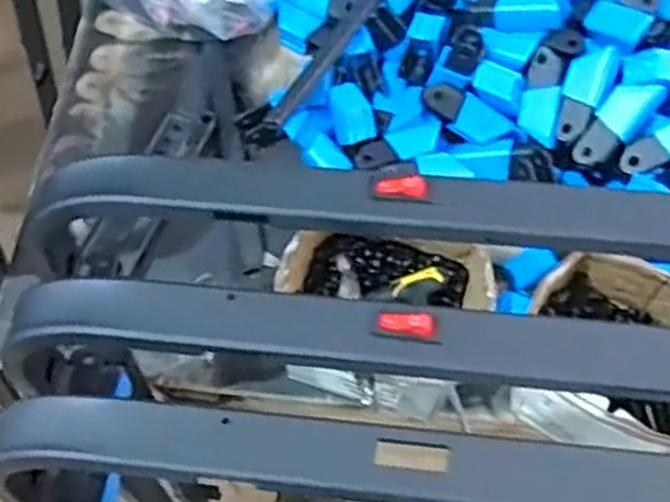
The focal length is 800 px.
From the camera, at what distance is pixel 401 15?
0.79 meters

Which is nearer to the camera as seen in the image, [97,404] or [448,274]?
[97,404]

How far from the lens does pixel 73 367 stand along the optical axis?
0.46 m

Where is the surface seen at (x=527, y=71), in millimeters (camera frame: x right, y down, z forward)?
(168, -157, 709)

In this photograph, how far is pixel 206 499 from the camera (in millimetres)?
920

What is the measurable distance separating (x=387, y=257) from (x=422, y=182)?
315 millimetres

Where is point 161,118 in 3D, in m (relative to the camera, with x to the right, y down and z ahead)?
(-0.169, -0.129, 0.775)

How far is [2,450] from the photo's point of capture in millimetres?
349

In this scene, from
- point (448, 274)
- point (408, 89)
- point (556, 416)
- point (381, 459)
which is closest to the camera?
point (381, 459)

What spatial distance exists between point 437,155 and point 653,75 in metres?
0.19

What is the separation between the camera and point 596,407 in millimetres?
590

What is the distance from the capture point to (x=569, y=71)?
700mm

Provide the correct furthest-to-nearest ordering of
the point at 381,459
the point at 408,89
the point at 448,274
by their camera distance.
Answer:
the point at 408,89 > the point at 448,274 > the point at 381,459

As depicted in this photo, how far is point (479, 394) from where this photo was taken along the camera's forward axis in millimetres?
668

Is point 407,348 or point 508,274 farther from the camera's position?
point 508,274

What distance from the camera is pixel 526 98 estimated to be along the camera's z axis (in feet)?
2.34

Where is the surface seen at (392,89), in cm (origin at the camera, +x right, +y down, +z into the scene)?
(5.4, -15.2, 75.9)

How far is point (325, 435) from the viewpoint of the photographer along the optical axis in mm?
334

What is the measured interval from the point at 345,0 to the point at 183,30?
164mm

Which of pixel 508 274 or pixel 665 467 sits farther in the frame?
pixel 508 274

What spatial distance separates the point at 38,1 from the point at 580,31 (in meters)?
0.74

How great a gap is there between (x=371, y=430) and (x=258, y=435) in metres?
0.05

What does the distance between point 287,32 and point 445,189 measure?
1.575ft
